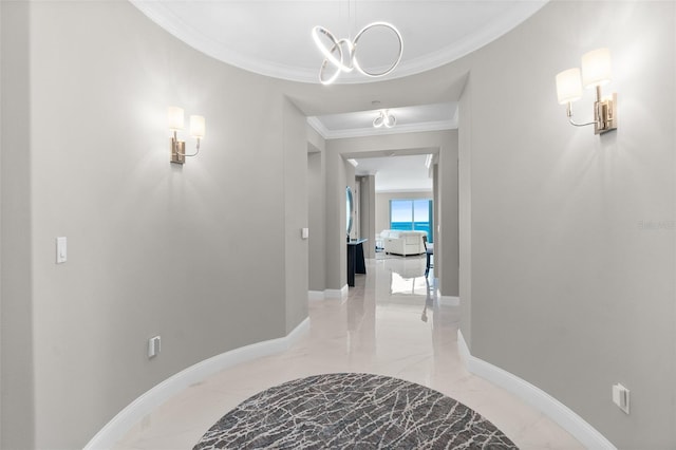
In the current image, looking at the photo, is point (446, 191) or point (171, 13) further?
point (446, 191)

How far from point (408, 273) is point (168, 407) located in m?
6.73

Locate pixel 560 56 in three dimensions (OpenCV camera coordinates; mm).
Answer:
(1387, -1051, 2084)

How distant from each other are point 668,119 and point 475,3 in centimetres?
151

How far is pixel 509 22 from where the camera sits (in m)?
2.45

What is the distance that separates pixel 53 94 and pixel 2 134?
0.92ft

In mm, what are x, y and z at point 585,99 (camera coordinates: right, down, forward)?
(1405, -710, 1895)

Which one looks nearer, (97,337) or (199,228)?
(97,337)

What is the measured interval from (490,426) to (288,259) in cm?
221

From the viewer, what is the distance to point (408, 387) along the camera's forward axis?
8.62 feet

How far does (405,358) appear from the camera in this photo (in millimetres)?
3184

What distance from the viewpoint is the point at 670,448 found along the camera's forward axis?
1.41 meters

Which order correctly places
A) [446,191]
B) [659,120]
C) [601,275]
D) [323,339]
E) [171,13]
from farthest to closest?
[446,191] > [323,339] > [171,13] > [601,275] > [659,120]

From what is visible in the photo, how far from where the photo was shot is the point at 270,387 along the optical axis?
2.64 meters

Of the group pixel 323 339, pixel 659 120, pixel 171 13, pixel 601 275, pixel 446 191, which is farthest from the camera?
pixel 446 191

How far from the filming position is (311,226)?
5.51 m

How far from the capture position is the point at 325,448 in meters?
1.95

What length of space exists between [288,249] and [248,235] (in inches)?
19.9

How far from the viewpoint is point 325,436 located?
6.73ft

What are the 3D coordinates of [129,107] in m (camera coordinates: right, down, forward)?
(-1.30, -0.73, 2.08)

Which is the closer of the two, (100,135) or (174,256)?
(100,135)

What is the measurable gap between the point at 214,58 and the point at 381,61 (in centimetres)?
149

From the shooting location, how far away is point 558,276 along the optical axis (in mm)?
2113
